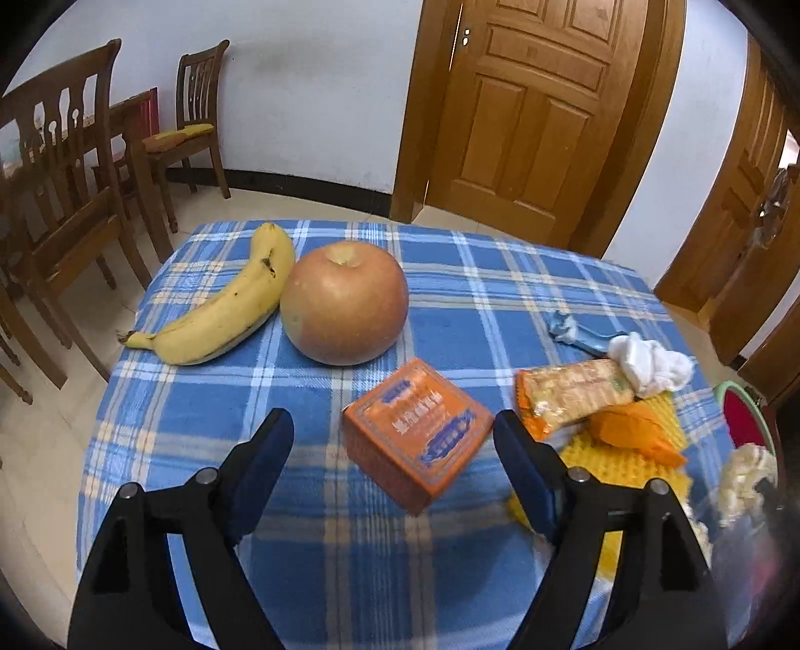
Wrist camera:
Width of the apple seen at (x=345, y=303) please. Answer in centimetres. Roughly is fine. About 7 centimetres.
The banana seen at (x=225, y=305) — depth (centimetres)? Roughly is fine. Looks like 15 centimetres.
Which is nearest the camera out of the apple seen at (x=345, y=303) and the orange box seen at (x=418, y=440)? I'd say the orange box.
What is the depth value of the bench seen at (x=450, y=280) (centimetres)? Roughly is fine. 24 centimetres from the camera.
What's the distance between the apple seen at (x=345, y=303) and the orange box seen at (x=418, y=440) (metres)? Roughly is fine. roughly 0.07 metres
